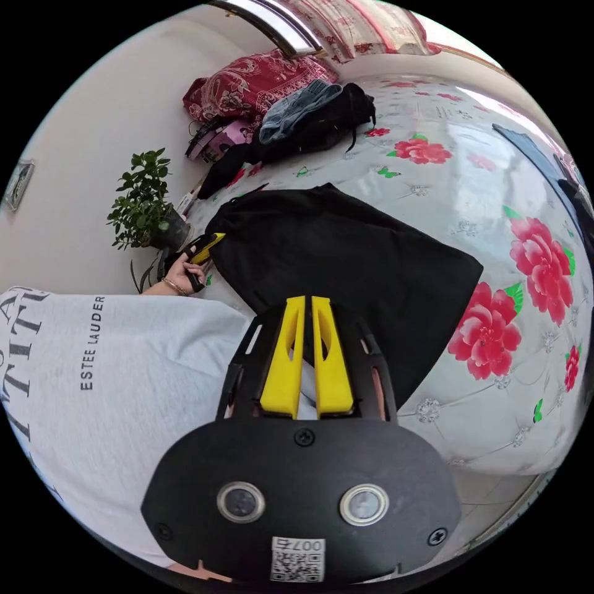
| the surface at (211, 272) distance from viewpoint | 49.6 cm. |
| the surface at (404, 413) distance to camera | 18.5 cm. |
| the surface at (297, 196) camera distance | 34.7 cm. |
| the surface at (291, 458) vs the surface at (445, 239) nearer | The surface at (291, 458). |
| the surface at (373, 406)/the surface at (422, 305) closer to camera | The surface at (373, 406). |
